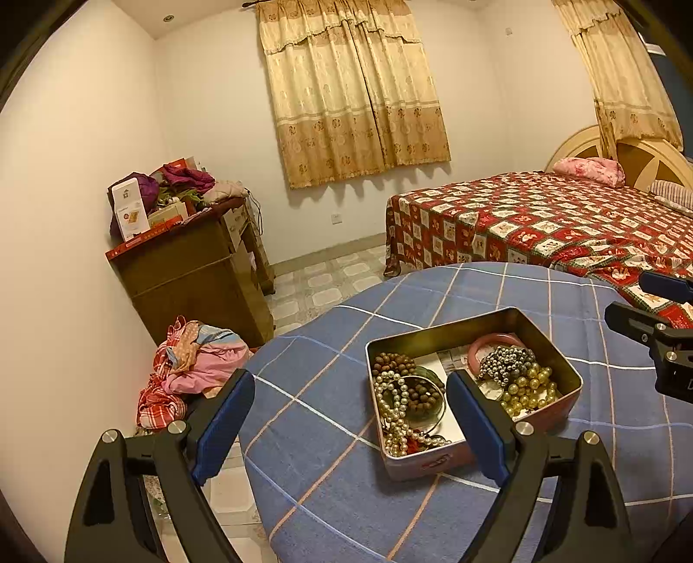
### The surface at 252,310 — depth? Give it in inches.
Roughly 47.2 in.

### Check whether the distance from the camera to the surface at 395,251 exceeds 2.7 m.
No.

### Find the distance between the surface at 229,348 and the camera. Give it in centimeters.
Roughly 104.9 cm.

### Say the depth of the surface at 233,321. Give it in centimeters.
Roughly 115.9 cm.

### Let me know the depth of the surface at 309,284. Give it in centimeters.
Roughly 205.4 cm.

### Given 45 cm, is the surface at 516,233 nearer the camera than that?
No.

